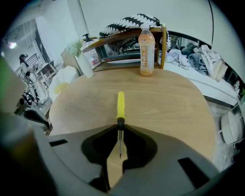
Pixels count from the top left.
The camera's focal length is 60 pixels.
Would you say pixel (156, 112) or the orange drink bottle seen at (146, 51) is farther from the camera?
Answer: the orange drink bottle seen at (146, 51)
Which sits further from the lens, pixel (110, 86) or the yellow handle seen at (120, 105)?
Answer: Pixel (110, 86) is farther.
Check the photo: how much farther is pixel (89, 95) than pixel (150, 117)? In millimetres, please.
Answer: Pixel (89, 95) sits 120 mm further back.
